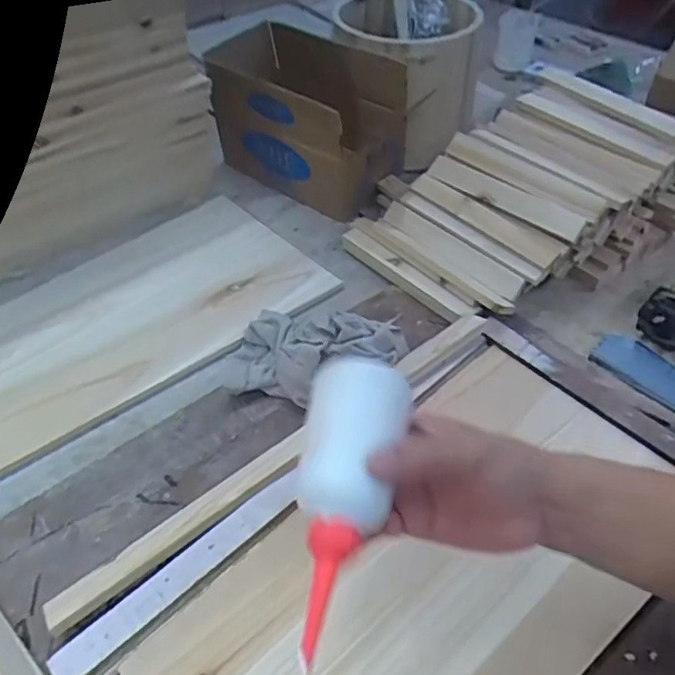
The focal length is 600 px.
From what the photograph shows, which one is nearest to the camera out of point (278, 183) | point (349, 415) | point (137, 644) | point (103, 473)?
point (349, 415)

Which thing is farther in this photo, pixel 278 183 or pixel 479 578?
pixel 278 183

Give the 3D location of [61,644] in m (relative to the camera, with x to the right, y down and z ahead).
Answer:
(-0.193, 0.214, 0.417)

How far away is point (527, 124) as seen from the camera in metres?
0.722

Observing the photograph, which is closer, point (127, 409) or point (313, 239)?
point (127, 409)

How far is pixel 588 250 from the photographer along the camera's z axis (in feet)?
2.118

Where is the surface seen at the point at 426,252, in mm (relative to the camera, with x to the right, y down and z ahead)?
(102, -98, 684)

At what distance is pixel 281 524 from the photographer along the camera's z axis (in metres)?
0.465

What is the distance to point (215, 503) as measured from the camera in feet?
1.557

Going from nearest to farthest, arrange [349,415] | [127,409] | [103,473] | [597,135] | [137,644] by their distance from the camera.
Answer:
[349,415], [137,644], [103,473], [127,409], [597,135]

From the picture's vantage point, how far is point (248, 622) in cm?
42.8

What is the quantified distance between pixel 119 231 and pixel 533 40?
859mm

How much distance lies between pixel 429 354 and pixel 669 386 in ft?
0.798

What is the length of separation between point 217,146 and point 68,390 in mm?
427

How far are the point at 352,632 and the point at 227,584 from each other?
9.8cm

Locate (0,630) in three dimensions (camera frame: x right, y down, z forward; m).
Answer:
(-0.235, 0.204, 0.416)

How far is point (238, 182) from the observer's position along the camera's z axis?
840mm

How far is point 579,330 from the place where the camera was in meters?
0.663

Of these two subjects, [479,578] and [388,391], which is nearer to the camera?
[388,391]

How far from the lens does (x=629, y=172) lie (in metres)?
0.644

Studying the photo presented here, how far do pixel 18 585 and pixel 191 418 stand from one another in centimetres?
18.6

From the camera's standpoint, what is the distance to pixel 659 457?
20.21 inches

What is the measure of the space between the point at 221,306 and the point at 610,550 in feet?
1.463
